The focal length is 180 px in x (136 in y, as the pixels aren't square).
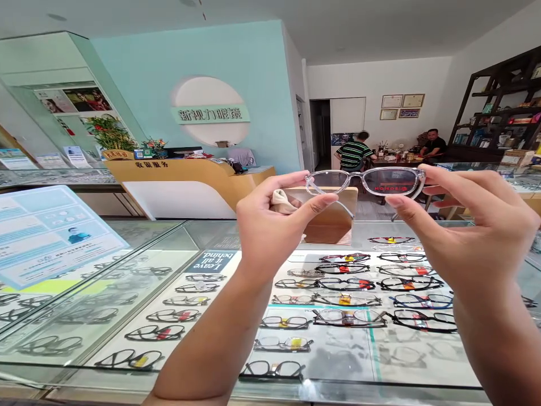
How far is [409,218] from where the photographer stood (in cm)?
12.8

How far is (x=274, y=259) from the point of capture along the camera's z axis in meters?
0.188

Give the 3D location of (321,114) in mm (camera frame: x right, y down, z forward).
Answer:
(1442, -3334, 4913)

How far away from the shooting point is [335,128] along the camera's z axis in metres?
3.614

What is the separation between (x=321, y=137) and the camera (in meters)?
5.614

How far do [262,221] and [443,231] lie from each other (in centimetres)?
16.0

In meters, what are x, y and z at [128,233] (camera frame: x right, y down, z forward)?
(-0.748, 0.227, 1.293)

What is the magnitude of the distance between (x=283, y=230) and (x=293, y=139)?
280.6cm

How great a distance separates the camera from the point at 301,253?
0.789 meters

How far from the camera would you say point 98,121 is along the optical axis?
2050mm

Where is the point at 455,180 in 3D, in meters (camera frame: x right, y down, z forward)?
(0.145, -0.023, 0.108)

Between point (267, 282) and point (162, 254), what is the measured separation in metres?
0.986

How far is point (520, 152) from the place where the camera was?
97.4cm

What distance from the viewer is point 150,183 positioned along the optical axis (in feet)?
7.913

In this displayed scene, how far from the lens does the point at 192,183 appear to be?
221.8 centimetres
